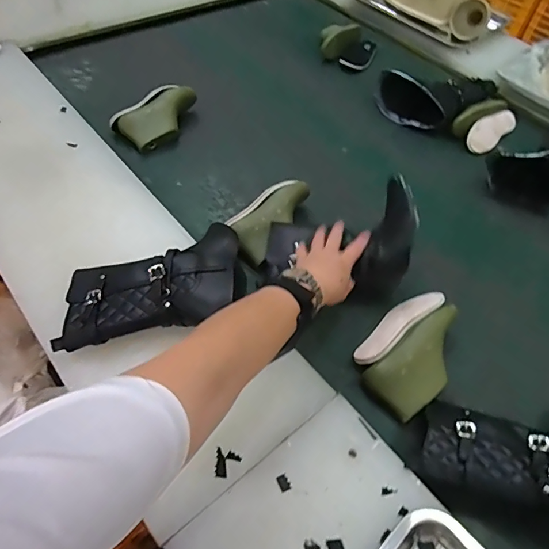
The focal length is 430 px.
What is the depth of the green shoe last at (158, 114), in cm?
84.9
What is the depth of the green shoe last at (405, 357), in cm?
58.7
